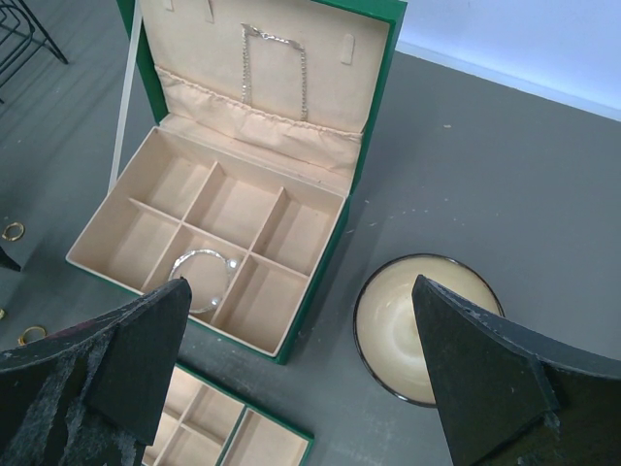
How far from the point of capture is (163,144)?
428 millimetres

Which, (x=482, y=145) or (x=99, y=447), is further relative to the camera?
(x=482, y=145)

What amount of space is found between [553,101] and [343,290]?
1.208ft

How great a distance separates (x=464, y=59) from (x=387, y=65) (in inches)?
12.03

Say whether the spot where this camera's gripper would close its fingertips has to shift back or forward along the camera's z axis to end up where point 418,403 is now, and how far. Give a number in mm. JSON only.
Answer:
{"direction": "forward", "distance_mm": 157}

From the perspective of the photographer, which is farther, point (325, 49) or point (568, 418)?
point (325, 49)

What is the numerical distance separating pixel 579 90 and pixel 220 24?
17.81 inches

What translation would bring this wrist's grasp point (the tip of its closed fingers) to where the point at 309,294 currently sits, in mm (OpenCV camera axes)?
(3, 34, 201)

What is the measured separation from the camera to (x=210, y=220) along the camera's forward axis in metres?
0.430

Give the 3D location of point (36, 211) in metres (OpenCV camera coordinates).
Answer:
(-0.325, -0.030, 0.445)

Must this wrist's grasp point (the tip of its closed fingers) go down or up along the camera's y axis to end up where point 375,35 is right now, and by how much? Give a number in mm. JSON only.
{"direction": "up", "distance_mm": 162}

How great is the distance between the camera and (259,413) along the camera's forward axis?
1.136 feet

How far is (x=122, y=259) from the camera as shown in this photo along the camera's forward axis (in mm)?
415

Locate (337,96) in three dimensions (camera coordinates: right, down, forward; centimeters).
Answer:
(2.3, -11.8, 32.0)

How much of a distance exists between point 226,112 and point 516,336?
0.347 meters

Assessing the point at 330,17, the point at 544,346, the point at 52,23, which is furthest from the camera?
the point at 52,23

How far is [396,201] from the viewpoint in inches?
17.24

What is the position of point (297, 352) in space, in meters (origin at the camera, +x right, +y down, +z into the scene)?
(-0.013, 0.117, 0.382)

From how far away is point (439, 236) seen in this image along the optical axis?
0.422 metres

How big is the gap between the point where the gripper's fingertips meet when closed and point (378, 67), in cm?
20.8

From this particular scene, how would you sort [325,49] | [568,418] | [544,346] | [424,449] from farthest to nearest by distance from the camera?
[424,449]
[325,49]
[544,346]
[568,418]

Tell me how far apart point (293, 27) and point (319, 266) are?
20.1cm

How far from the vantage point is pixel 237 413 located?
1.182 ft

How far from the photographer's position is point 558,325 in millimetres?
384

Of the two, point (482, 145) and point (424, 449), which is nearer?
point (424, 449)

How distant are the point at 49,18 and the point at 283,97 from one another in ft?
1.522

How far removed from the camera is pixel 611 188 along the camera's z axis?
43.6cm
